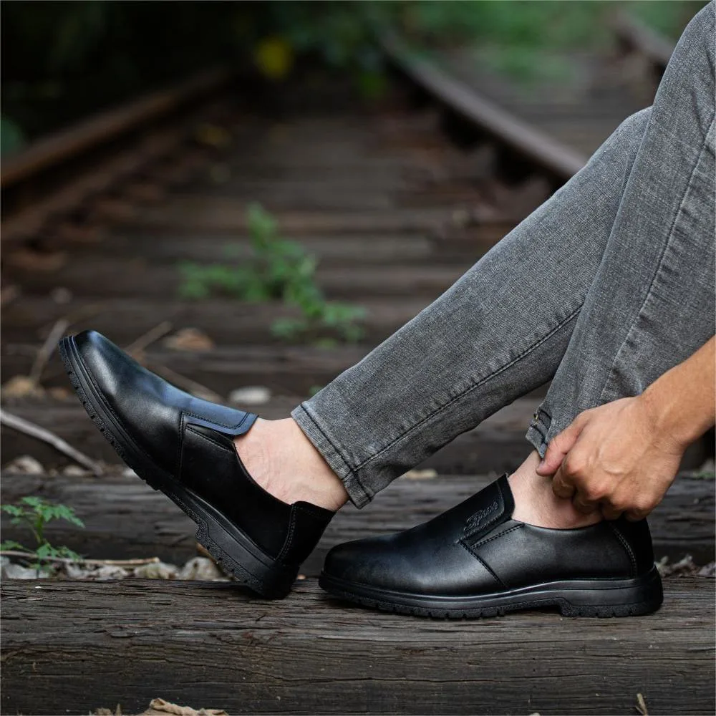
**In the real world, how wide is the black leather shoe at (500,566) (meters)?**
I'd say 0.12 m.

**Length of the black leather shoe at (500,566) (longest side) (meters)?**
0.29 m end to end.

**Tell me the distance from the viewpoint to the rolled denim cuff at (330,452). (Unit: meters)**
Looks like 1.34 m.

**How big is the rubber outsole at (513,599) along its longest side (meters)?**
About 0.29 m, I think.

